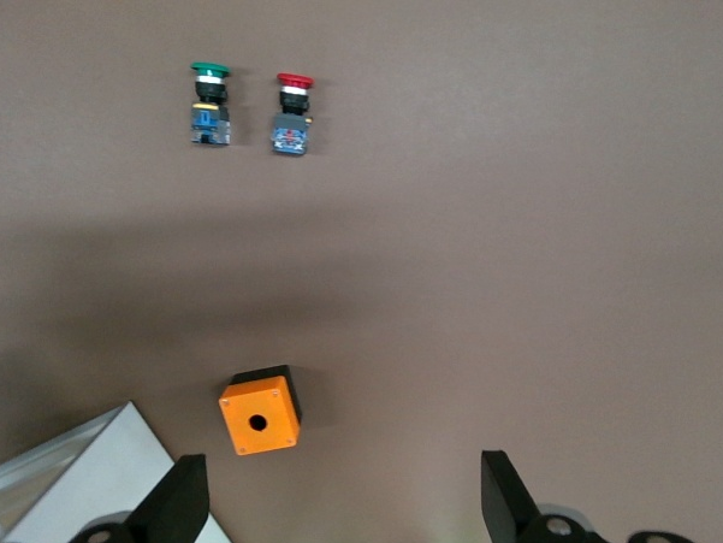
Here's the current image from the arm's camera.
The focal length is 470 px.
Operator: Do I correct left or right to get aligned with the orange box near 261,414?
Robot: left
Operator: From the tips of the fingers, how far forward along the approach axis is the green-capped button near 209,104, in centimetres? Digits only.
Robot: 33.2
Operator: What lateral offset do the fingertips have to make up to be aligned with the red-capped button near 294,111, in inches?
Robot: 2.8 left
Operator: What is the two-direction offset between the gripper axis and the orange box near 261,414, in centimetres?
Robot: 11.8 left; 12.6 down
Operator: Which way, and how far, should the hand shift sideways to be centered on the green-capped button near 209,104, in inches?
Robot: 6.0 left
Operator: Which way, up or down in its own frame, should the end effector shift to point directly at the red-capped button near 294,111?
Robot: up
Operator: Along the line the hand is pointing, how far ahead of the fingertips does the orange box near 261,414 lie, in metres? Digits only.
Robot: 0.363
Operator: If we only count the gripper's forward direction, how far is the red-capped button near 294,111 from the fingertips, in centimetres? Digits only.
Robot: 34.6
